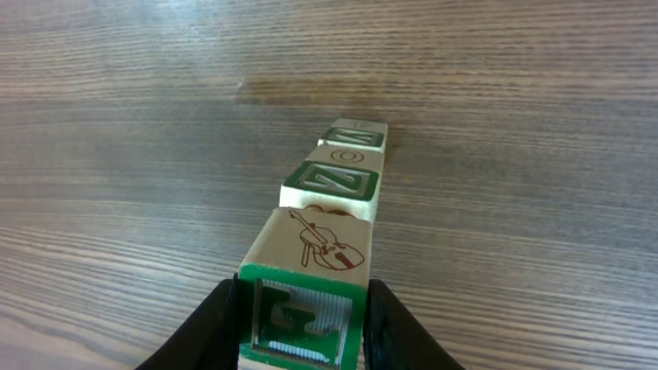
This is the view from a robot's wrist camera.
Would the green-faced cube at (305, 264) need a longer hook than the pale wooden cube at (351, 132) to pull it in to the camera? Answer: No.
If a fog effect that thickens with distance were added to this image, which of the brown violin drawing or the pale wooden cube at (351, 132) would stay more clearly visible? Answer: The brown violin drawing.
